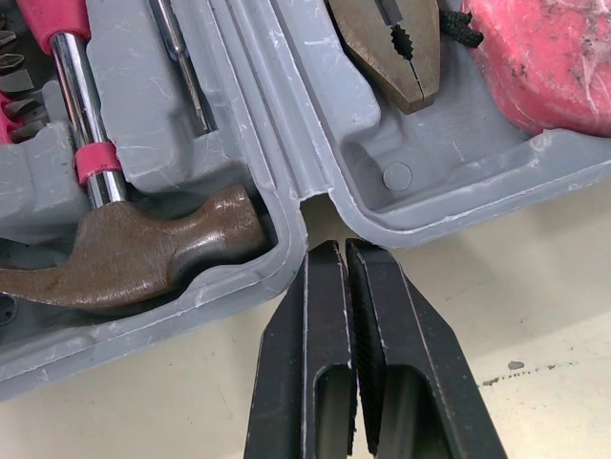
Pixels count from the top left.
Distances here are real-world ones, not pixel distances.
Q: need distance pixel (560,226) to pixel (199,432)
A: Approx. 120 mm
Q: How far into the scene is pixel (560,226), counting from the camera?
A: Approx. 105 mm
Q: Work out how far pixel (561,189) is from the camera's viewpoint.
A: Approx. 86 mm
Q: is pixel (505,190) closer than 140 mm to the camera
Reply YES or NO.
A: YES
